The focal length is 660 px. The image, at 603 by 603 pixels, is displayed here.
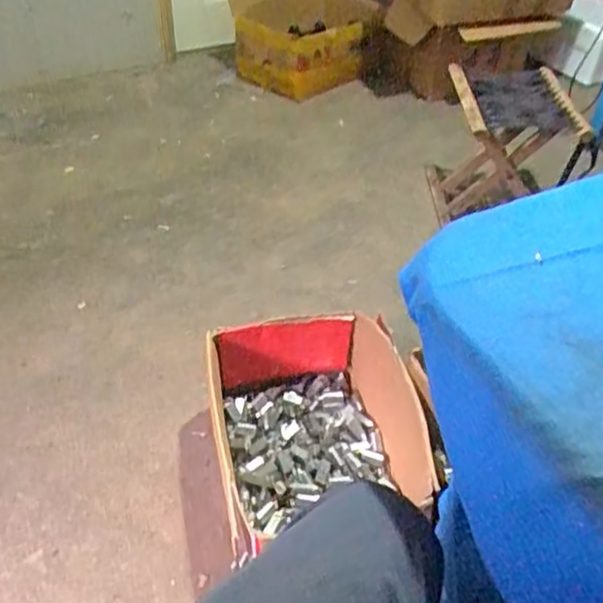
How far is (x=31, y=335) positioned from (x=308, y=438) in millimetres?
649

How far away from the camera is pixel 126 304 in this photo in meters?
1.428

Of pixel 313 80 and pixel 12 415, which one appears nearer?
pixel 12 415

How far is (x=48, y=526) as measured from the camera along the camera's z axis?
1.029m

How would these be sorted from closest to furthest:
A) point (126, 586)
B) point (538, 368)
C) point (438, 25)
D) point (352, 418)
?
point (538, 368) < point (126, 586) < point (352, 418) < point (438, 25)

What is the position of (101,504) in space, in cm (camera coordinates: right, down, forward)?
(-31.6, 32.1, 105.6)

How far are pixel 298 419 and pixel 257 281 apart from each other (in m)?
0.406

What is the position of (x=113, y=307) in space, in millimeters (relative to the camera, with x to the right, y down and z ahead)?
(-404, 12, 1433)

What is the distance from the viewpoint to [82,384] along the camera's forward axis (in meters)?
1.213

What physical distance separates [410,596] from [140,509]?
2.269ft

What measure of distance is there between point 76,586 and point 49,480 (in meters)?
0.193

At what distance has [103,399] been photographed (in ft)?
3.969

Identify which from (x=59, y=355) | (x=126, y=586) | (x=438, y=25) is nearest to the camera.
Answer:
(x=126, y=586)

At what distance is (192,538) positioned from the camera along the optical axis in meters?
1.074

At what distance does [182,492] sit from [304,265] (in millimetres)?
603

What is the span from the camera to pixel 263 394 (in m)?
1.152

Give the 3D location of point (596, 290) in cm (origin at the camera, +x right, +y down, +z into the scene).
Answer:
(22.3, -0.8, 49.8)

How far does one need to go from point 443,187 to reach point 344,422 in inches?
32.85

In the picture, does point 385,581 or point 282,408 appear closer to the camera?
point 385,581

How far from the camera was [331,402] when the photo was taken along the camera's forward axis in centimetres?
117.3

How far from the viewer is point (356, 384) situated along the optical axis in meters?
1.192

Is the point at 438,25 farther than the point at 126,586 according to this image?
Yes

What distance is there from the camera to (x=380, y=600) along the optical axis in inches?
17.35
